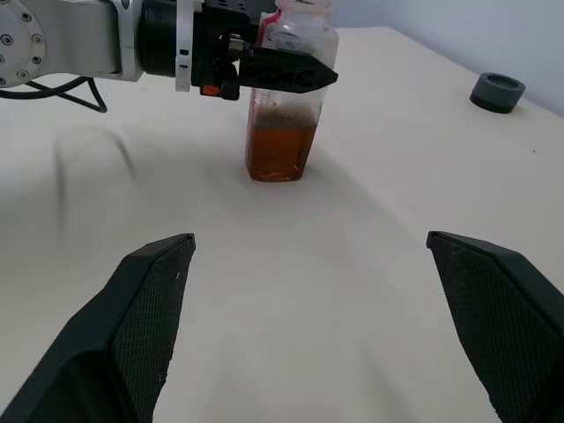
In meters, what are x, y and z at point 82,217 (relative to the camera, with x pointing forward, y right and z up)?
(0.239, -0.135, -0.004)

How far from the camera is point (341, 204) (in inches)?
11.00

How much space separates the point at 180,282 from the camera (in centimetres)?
9.0

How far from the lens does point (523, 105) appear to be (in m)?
0.49

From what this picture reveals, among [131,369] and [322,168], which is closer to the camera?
[131,369]

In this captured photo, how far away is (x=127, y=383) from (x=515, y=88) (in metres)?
0.56

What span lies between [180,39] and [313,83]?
0.09 m

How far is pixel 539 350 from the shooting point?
0.06m

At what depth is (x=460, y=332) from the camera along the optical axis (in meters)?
0.09

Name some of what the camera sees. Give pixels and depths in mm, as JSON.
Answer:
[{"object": "drink", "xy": [279, 150], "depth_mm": 279}]

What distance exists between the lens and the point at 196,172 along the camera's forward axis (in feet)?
0.95

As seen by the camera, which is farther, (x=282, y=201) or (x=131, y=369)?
(x=282, y=201)

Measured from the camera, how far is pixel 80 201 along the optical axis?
0.821ft

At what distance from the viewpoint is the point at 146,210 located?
0.821 feet

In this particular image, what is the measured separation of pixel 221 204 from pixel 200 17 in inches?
4.94

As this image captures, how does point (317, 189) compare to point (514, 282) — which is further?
point (317, 189)

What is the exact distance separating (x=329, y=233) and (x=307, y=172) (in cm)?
7.3

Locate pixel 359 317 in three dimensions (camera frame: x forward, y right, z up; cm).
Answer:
(20.3, 4.8, -6.2)
